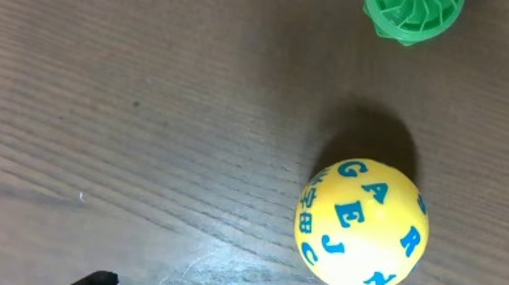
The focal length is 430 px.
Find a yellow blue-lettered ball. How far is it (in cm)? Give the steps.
Pixel: (361, 211)
Endpoints: (295, 225), (427, 225)
Size in the image = 427 - 295 = 132 px
Actual size ≈ 6.1 cm
Depth = focal length · actual size / size in the image = 430 · 6.1 / 132 = 19.9 cm
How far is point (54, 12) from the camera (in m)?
0.238
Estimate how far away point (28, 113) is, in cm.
24.0
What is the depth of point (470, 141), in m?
0.248
